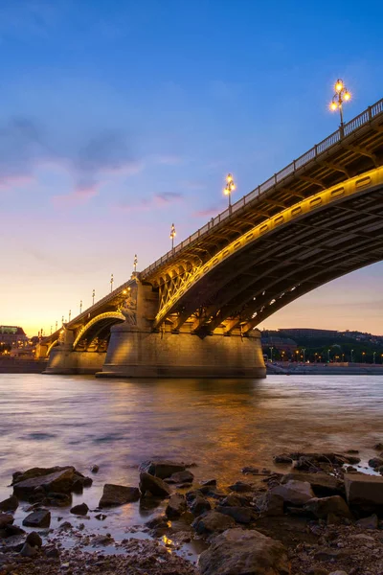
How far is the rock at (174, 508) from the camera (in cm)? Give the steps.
Endpoints: (175, 493), (175, 519)
Actual size ≈ 27.5 cm
Size in the image = 519 − 493 = 26 px
Focal length ≈ 450 px
Distance from the camera = focal length × actual size / size in the image = 450 × 27.5 / 26 = 476.0 cm
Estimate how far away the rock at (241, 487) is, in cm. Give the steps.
Endpoints: (228, 488), (252, 488)
Actual size ≈ 30.0 cm
Size in the image = 252 − 228 = 24 px
Distance from the camera = focal length × actual size / size in the image = 450 × 30.0 / 24 = 562.5 cm
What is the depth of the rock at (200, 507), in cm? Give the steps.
Endpoints: (190, 511), (210, 501)
Actual size ≈ 23.9 cm
Size in the image = √((210 − 190)² + (511 − 501)²) = 22 px
Distance from the camera = focal length × actual size / size in the image = 450 × 23.9 / 22 = 488.9 cm
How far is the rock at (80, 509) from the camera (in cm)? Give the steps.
Endpoints: (70, 509), (88, 509)
Actual size ≈ 20.3 cm
Size in the image = 88 − 70 = 18 px
Distance from the camera = focal length × actual size / size in the image = 450 × 20.3 / 18 = 507.5 cm
